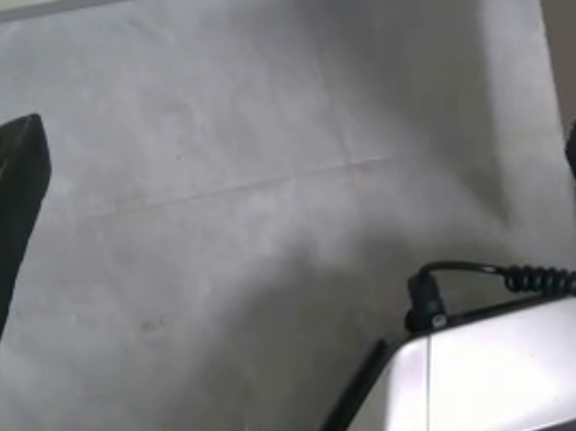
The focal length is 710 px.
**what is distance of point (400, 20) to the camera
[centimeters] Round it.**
About 89 cm.

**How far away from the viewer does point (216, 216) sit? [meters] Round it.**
About 0.81 m.

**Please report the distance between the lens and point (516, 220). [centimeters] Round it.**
About 85 cm.

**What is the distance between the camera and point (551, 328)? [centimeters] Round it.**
About 57 cm.

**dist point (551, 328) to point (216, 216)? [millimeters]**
About 388 mm.

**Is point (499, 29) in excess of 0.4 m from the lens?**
Yes.

